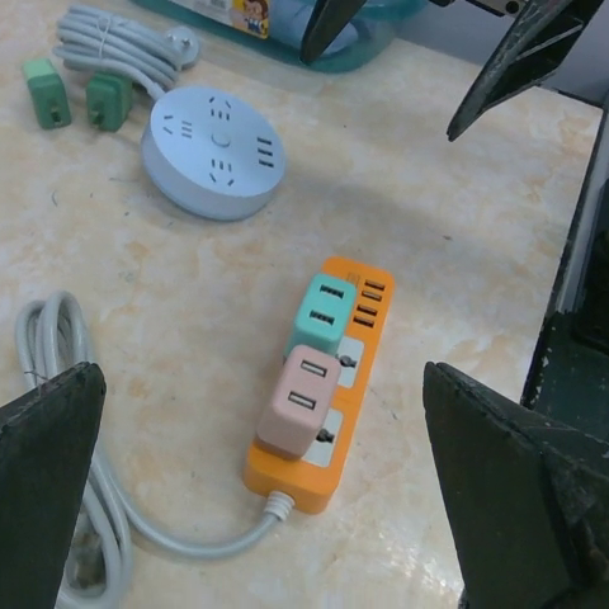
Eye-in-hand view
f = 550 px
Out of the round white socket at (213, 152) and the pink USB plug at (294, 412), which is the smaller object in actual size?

the pink USB plug

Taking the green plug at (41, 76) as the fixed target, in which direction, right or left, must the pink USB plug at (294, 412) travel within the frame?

left

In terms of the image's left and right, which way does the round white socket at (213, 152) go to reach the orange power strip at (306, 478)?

right

